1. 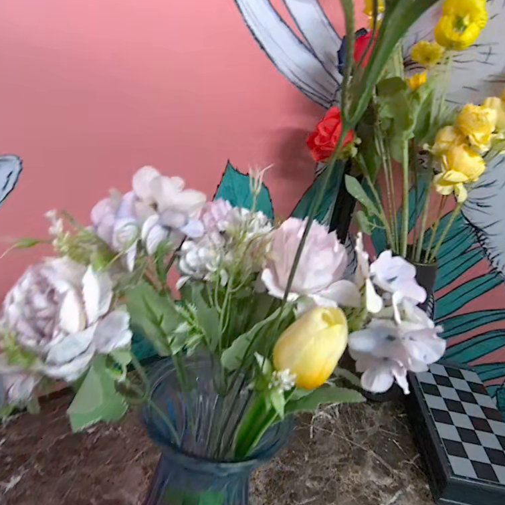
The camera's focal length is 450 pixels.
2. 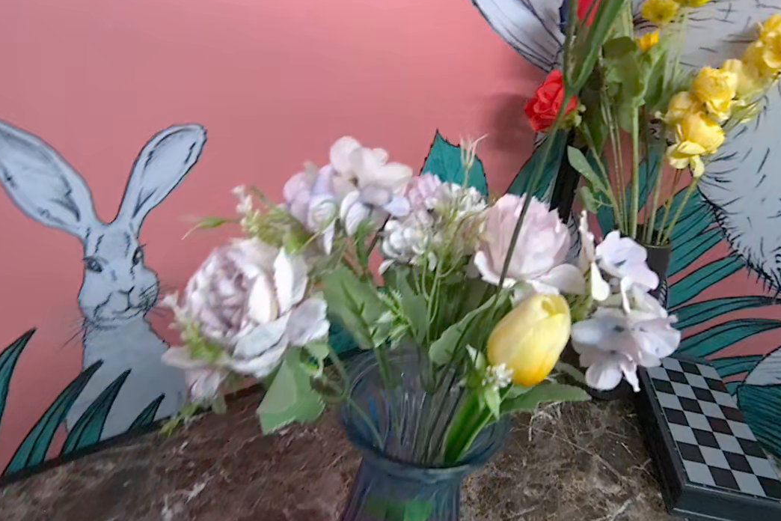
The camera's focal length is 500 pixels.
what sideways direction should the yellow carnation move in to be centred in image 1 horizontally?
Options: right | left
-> left
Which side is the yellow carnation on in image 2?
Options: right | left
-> right
